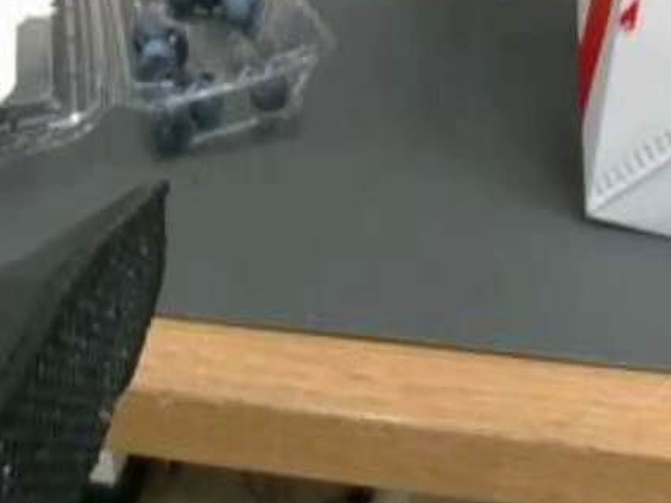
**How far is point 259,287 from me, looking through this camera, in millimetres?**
About 295 millimetres

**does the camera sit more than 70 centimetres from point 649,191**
Nope

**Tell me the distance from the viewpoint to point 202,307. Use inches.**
About 11.3 inches

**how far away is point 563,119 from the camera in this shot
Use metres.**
About 0.415 metres

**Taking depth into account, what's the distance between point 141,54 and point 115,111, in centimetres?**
About 2.9 centimetres

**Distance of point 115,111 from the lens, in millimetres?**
About 405 millimetres

